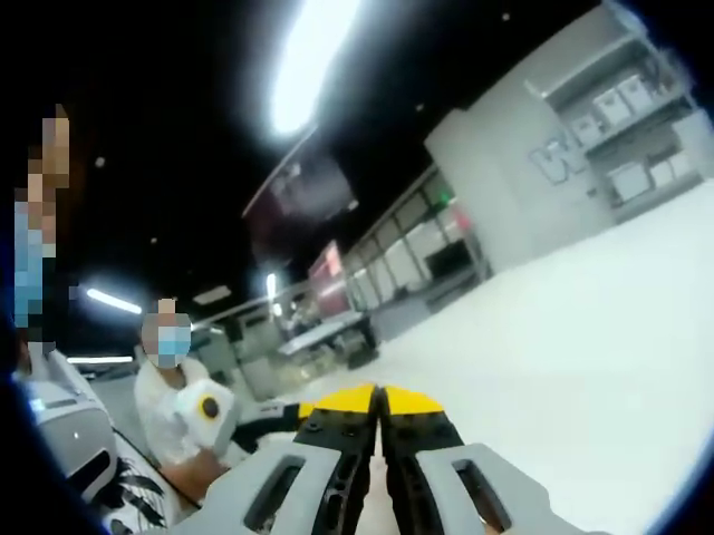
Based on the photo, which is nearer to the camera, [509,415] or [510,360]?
[509,415]

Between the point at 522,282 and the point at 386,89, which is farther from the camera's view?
the point at 386,89

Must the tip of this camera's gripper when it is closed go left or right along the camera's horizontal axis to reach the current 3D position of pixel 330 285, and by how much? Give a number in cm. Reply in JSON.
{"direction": "left", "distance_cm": 15.3}

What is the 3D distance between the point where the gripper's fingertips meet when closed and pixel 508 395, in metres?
0.213

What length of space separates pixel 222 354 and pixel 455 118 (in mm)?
5506

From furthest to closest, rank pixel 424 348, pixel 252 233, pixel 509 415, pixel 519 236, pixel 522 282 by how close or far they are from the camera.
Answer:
pixel 519 236
pixel 252 233
pixel 522 282
pixel 424 348
pixel 509 415

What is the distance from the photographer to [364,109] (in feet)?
8.247

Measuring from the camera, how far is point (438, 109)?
2.823 metres

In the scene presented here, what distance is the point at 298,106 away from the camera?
165.4 cm

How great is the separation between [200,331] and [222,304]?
2.302 feet

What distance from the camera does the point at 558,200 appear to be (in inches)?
84.43

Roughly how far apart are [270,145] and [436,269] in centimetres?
322.7

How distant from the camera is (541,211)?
2.385 metres

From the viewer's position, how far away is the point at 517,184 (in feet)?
8.410

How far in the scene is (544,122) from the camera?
72.78 inches

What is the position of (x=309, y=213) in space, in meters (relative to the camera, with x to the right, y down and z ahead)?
(-0.205, -0.209, 0.740)

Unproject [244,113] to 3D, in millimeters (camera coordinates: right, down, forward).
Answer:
(-1172, -1515, 1546)

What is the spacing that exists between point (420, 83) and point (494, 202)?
6.533 ft

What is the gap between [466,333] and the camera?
0.558 meters

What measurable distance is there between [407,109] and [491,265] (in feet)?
8.616

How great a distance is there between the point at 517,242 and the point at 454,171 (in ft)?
4.836

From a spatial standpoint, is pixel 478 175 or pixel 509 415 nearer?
pixel 509 415

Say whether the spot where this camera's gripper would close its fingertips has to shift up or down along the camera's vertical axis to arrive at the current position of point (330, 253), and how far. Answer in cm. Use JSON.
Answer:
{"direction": "up", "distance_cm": 13.1}

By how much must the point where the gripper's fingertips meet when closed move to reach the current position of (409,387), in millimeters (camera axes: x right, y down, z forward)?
(62, 155, 281)

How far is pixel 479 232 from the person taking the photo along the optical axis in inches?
129.42

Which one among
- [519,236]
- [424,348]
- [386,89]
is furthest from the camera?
[519,236]

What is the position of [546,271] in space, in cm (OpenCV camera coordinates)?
(63.9, -1.9, 69.0)
